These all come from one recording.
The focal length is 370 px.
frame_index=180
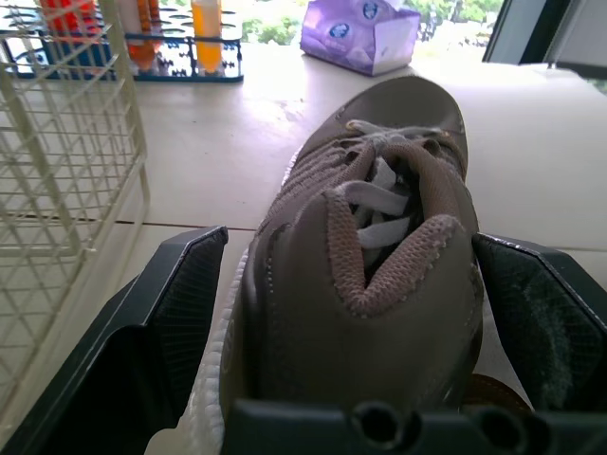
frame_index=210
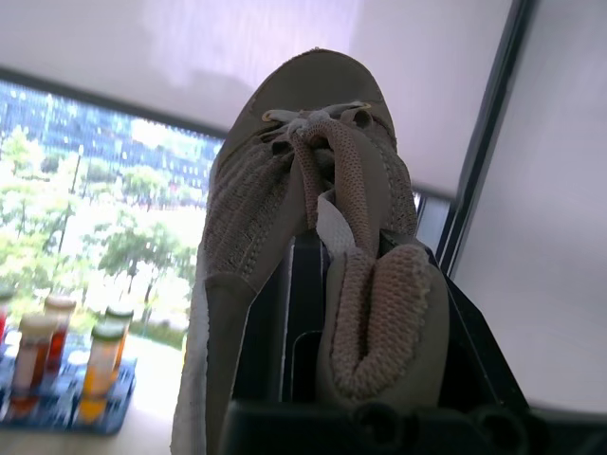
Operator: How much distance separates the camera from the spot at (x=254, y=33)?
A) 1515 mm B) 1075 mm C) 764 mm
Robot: C) 764 mm
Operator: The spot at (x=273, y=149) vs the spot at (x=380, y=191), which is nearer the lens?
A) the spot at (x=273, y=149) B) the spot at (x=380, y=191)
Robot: B) the spot at (x=380, y=191)
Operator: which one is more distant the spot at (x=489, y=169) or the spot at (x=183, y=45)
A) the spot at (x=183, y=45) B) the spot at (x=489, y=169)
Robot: B) the spot at (x=489, y=169)
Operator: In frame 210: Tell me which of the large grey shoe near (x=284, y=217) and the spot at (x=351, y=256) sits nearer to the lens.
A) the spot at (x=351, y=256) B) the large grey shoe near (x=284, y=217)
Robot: A) the spot at (x=351, y=256)
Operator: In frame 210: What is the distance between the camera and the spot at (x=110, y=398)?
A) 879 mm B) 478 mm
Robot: B) 478 mm
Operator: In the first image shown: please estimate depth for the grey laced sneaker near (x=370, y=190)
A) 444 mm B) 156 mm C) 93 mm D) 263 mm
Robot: C) 93 mm
